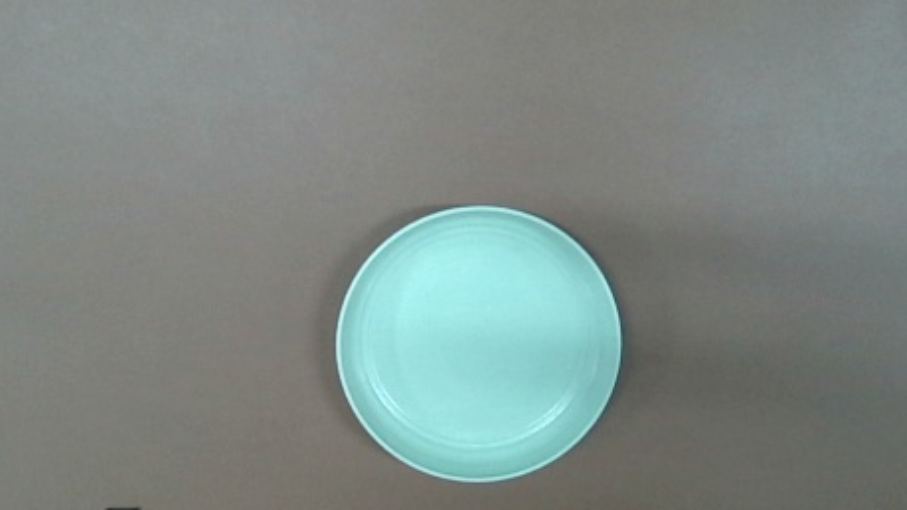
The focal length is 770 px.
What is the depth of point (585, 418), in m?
0.55
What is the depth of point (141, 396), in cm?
57.1
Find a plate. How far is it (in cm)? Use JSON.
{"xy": [479, 333], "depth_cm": 56.1}
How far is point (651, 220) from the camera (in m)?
0.55
